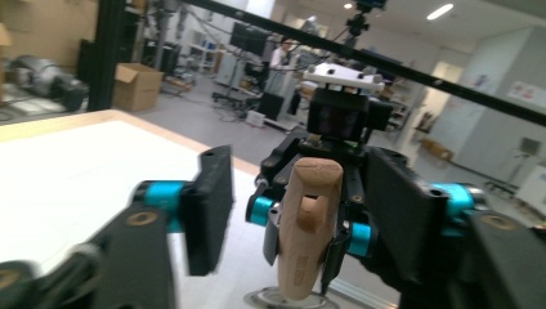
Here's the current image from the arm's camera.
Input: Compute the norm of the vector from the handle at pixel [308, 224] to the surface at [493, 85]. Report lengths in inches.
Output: 210.8 inches.
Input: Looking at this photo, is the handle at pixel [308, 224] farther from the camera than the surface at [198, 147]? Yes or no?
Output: No.
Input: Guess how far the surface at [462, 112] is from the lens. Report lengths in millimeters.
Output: 4293 millimeters.
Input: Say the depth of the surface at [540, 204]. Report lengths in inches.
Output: 138.3 inches.
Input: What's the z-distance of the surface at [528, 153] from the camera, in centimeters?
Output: 391.2 centimeters.
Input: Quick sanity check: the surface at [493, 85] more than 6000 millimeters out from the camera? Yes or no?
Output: No.
